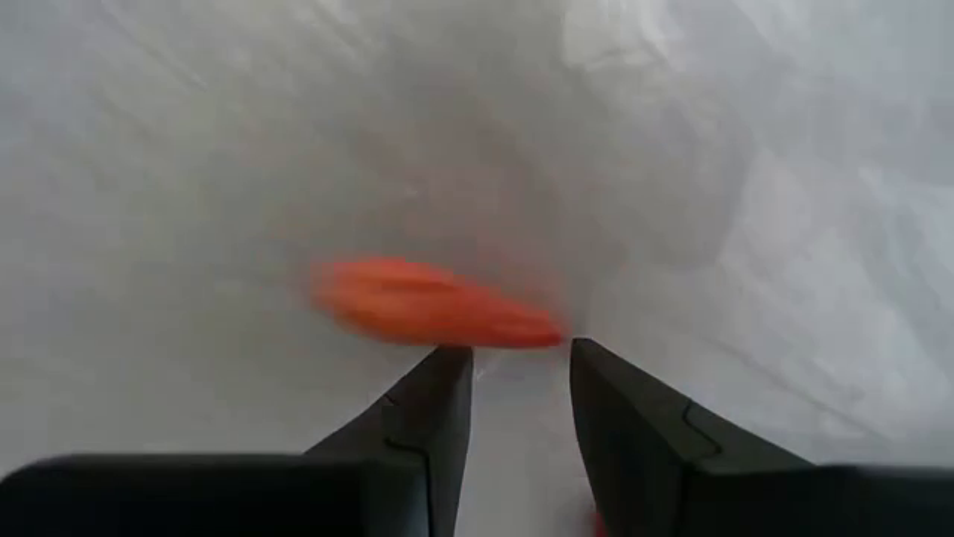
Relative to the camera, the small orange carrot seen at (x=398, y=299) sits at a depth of 10.4 cm.
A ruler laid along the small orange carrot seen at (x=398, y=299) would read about 5.6 cm.
